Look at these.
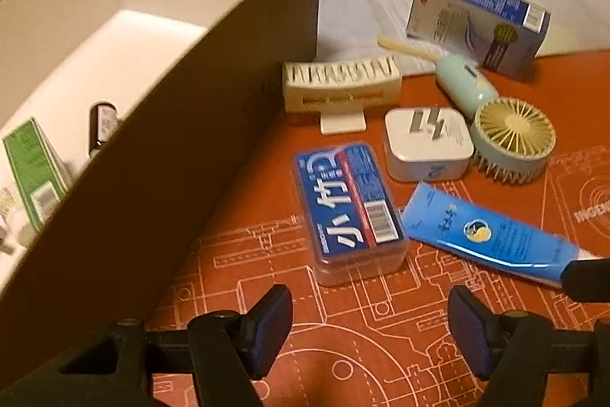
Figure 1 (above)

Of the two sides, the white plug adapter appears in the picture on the right.
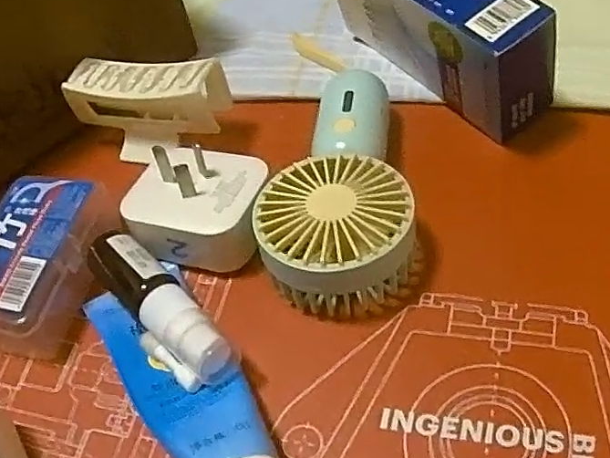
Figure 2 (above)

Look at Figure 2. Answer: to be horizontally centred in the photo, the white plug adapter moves right.
